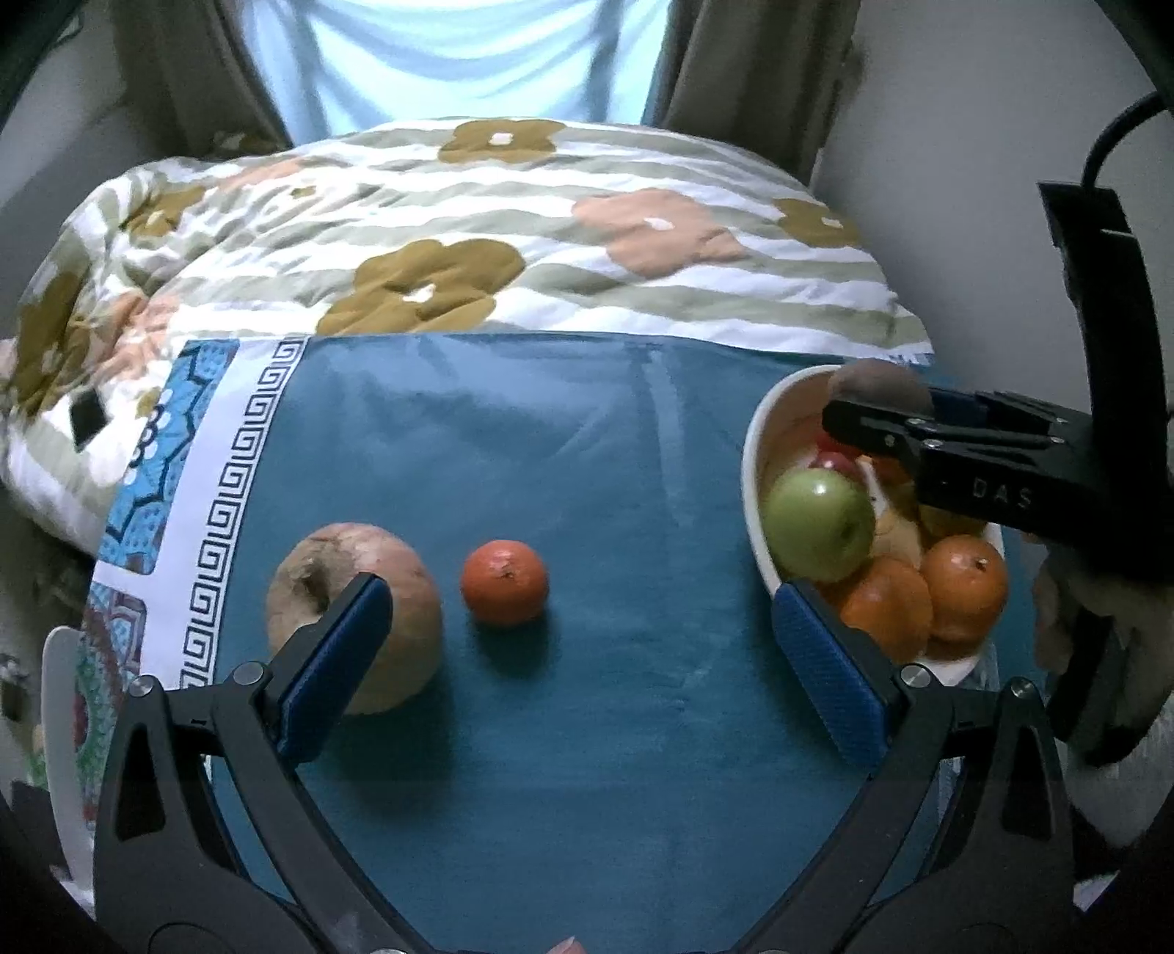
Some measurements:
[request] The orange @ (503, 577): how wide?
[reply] About 3.6 cm.
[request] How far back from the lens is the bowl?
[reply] 24.1 cm from the camera.
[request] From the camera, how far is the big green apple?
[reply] About 16.8 cm from the camera.
